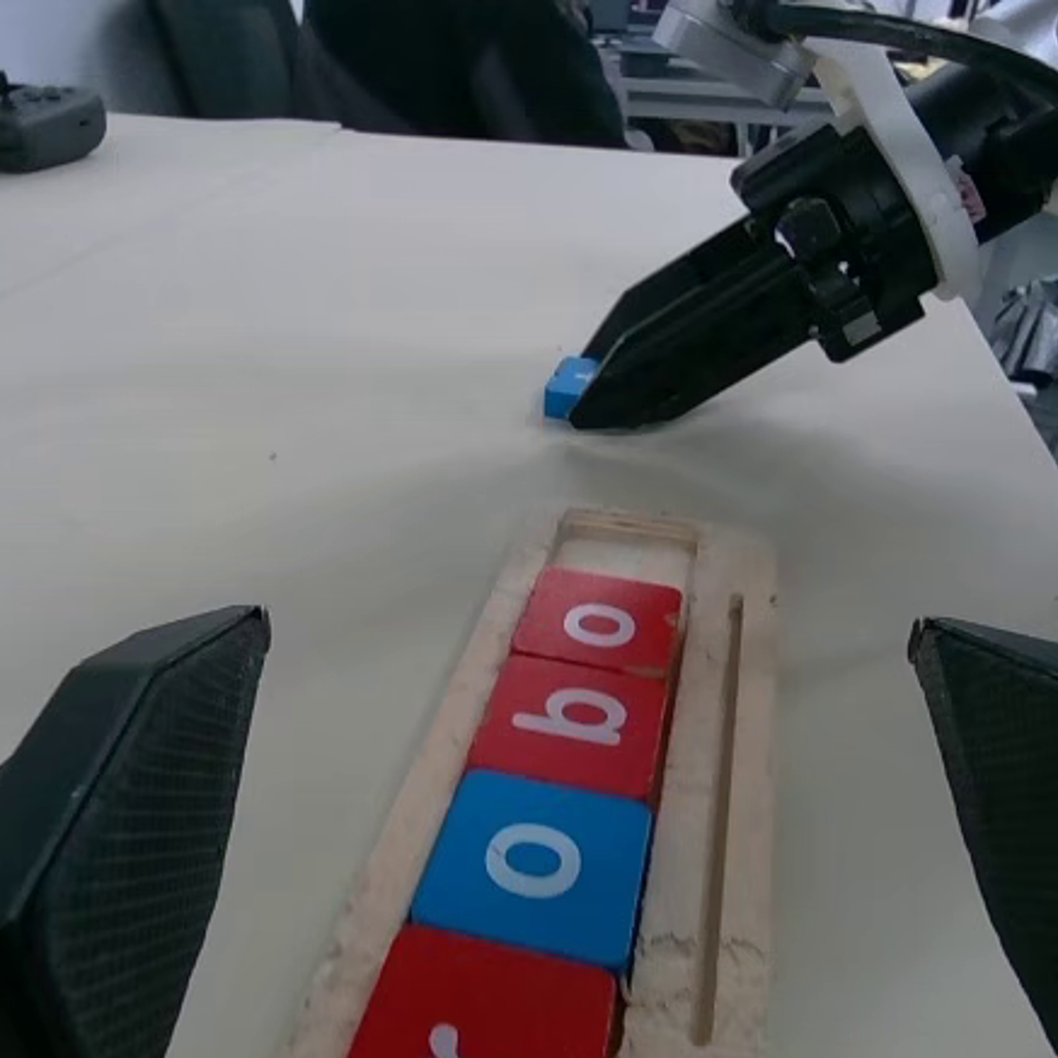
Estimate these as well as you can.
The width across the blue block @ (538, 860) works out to 35 mm.
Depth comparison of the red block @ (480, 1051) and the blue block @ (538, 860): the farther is the blue block.
